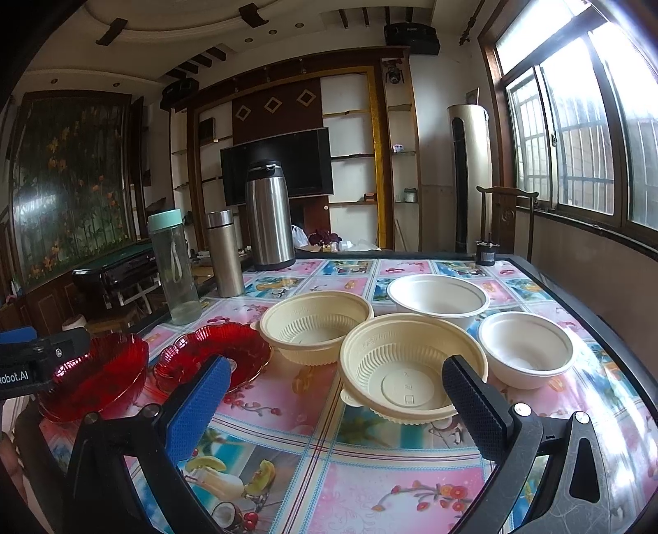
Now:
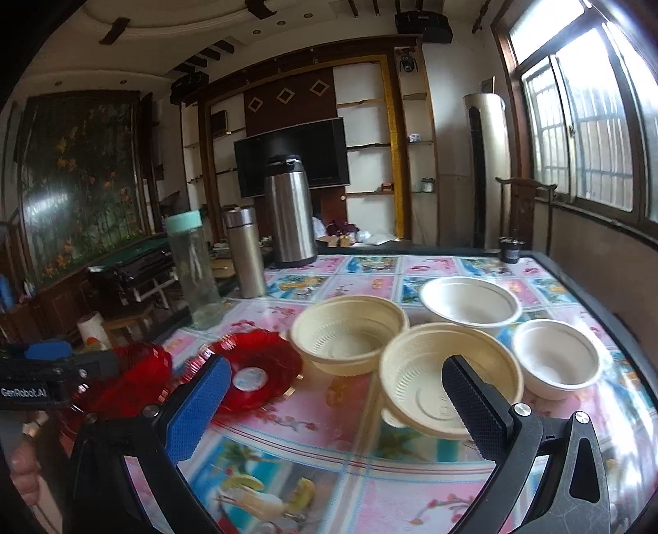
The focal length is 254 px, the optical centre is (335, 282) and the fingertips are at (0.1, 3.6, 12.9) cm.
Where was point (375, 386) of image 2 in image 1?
[339, 374]
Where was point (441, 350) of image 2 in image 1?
[406, 340]
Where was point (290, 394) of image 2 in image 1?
[258, 382]
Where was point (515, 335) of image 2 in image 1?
[484, 326]
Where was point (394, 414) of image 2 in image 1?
[358, 400]
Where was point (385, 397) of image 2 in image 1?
[347, 383]
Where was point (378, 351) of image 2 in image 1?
[340, 338]
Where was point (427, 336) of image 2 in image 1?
[391, 326]
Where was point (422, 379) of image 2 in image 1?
[387, 368]
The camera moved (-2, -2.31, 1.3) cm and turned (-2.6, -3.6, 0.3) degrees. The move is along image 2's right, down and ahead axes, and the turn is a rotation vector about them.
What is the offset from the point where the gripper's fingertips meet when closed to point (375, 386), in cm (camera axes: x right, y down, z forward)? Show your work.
Same point in image 1: (339, 374)
Lens distortion: too large to triangulate
Depth by eye ≈ 26.3 cm
Right of the camera ≈ 4.4 cm
Down from the camera ≈ 11.5 cm
From the fingertips = (right, down, depth) - fingertips = (4.4, 11.5, 26.3) - (0.1, 3.6, 12.9) = (4.3, 7.9, 13.4) cm
Between the fingers? no
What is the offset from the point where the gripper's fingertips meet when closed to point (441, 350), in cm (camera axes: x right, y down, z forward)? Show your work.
Same point in image 1: (406, 340)
Lens distortion: too large to triangulate
Depth by eye ≈ 26.1 cm
Right of the camera ≈ 11.9 cm
Down from the camera ≈ 7.6 cm
From the fingertips = (right, down, depth) - fingertips = (11.9, 7.6, 26.1) - (0.1, 3.6, 12.9) = (11.8, 4.0, 13.2) cm
Between the fingers? no
